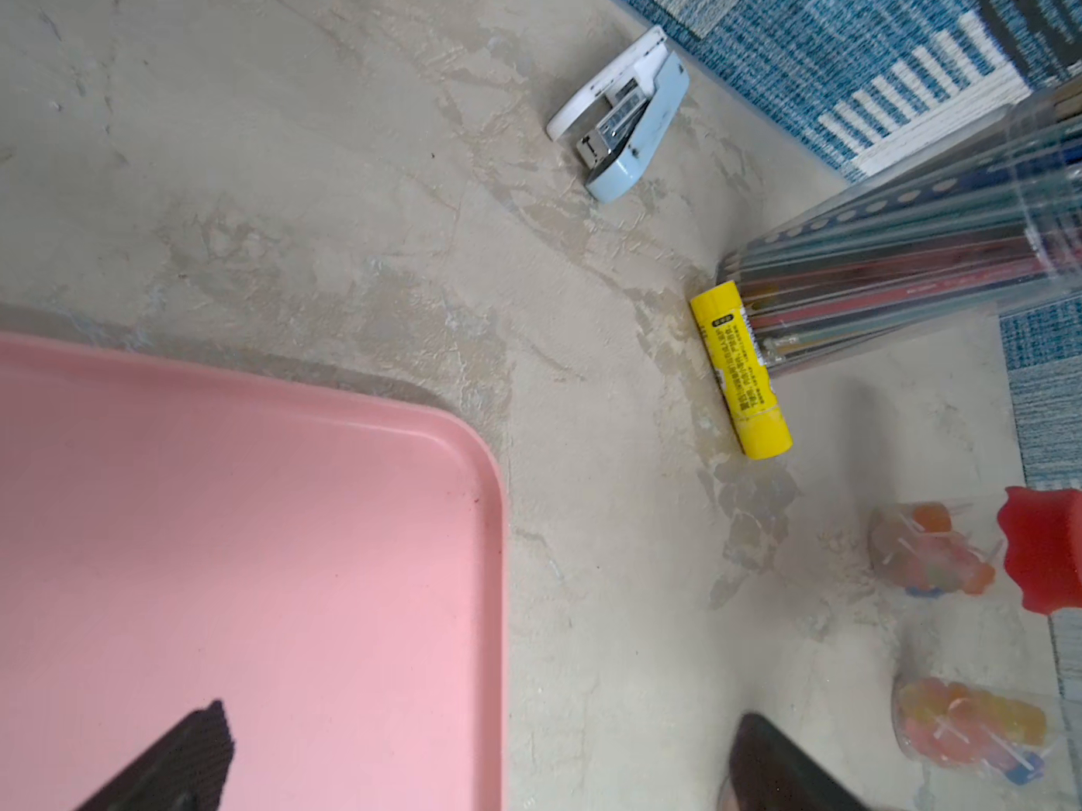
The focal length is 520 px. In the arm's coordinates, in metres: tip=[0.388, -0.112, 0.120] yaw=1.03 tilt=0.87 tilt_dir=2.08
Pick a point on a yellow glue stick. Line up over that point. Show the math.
Yellow glue stick: at (741, 370)
Where the gripper would land: (341, 676)
Offset right in the picture ≈ 0.213 m
Offset up in the picture ≈ 0.137 m
Picture right, in the arm's axes = (cos(yaw), sin(yaw)) = (cos(1.03), sin(1.03)) = (0.515, 0.857)
Picture up, in the arm's axes = (-sin(yaw), cos(yaw)) = (-0.857, 0.515)
Move = offset right × picture right + offset up × picture up = 0.213 × (0.515, 0.857) + 0.137 × (-0.857, 0.515) = (-0.008, 0.253) m
Target = tip + move = (0.388, -0.112) + (-0.008, 0.253) = (0.380, 0.141) m
Length of the move = √((-0.008)² + 0.253²) = 0.253 m
Lined up to begin with (within 0.02 m)? 0.253 ≥ 0.02, so no
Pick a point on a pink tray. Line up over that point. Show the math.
Pink tray: at (74, 542)
Where the gripper would land: (341, 676)
Offset right in the picture ≈ -0.076 m
Offset up in the picture ≈ 0.037 m
Picture right, in the arm's axes = (cos(yaw), sin(yaw)) = (cos(1.03), sin(1.03)) = (0.515, 0.857)
Picture up, in the arm's axes = (-sin(yaw), cos(yaw)) = (-0.857, 0.515)
Move = offset right × picture right + offset up × picture up = -0.076 × (0.515, 0.857) + 0.037 × (-0.857, 0.515) = (-0.071, -0.046) m
Target = tip + move = (0.388, -0.112) + (-0.071, -0.046) = (0.317, -0.158) m
Length of the move = √((-0.071)² + (-0.046)²) = 0.085 m
Lined up to begin with (within 0.02 m)? 0.085 ≥ 0.02, so no
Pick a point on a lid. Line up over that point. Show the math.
Lid: at (1056, 561)
Where the gripper would land: (341, 676)
Offset right in the picture ≈ 0.379 m
Offset up in the picture ≈ 0.039 m
Picture right, in the arm's axes = (cos(yaw), sin(yaw)) = (cos(1.03), sin(1.03)) = (0.515, 0.857)
Picture up, in the arm's axes = (-sin(yaw), cos(yaw)) = (-0.857, 0.515)
Move = offset right × picture right + offset up × picture up = 0.379 × (0.515, 0.857) + 0.039 × (-0.857, 0.515) = (0.162, 0.345) m
Target = tip + move = (0.388, -0.112) + (0.162, 0.345) = (0.550, 0.233) m
Length of the move = √(0.162² + 0.345²) = 0.381 m
Lined up to begin with (within 0.02 m)? 0.381 ≥ 0.02, so no
